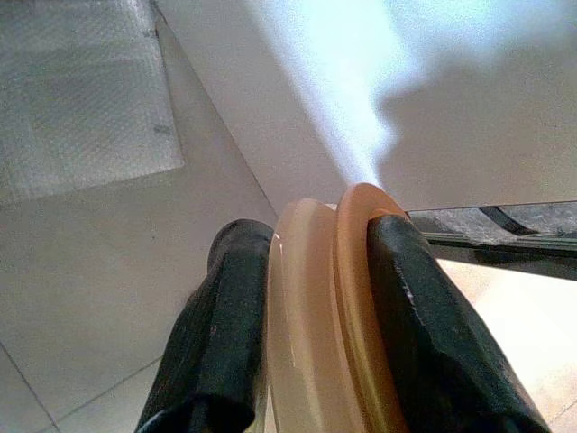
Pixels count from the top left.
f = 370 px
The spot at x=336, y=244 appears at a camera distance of 8.1 cm.
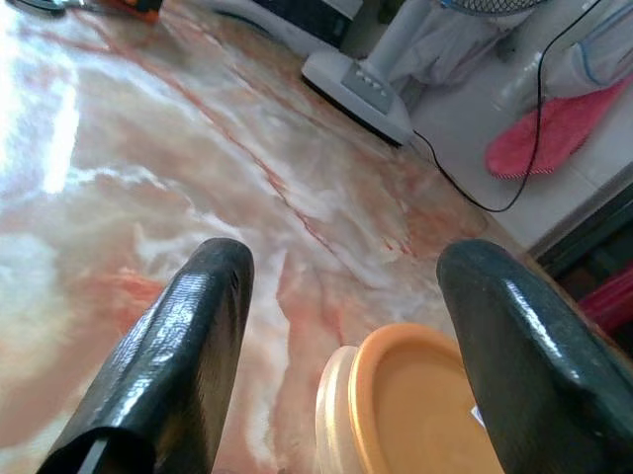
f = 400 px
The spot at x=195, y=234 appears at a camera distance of 25.9 cm.
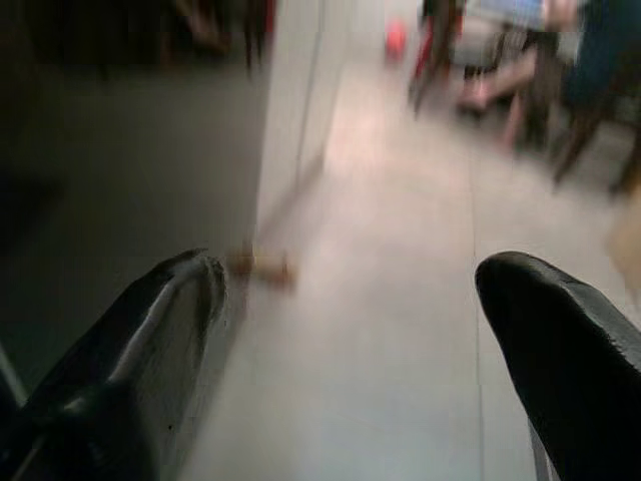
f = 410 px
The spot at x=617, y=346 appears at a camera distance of 6.3 cm.
